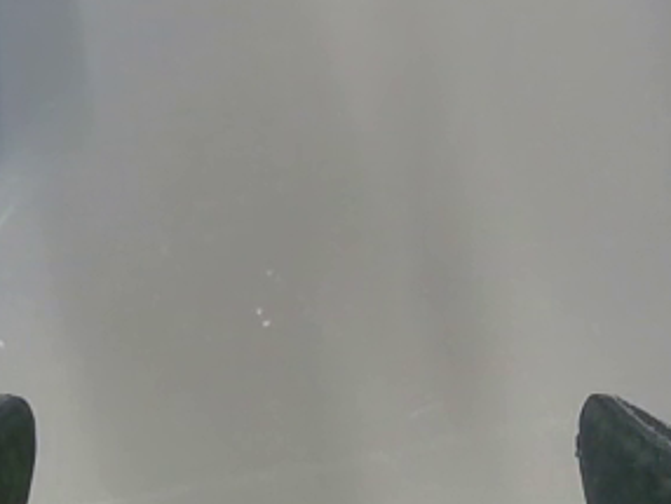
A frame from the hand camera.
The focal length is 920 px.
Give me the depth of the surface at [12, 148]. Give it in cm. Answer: 36.7 centimetres.
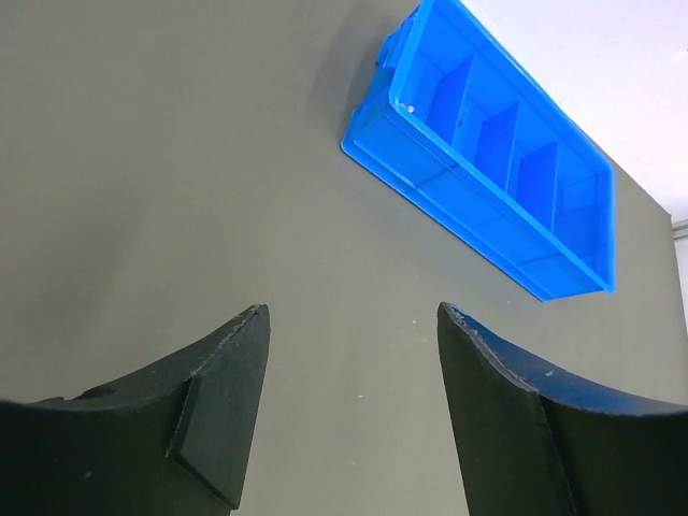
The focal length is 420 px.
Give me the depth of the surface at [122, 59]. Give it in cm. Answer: 30.4 centimetres.
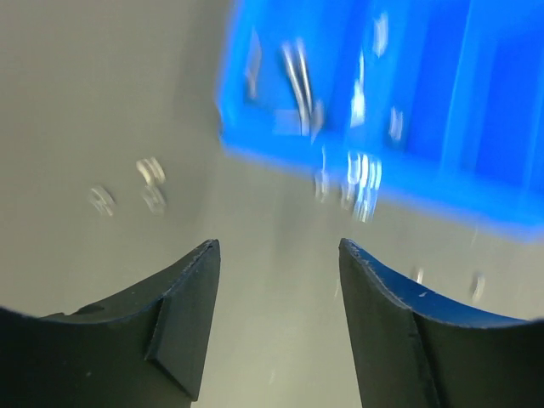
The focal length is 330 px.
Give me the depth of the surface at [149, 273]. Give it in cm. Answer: 25.9 centimetres.
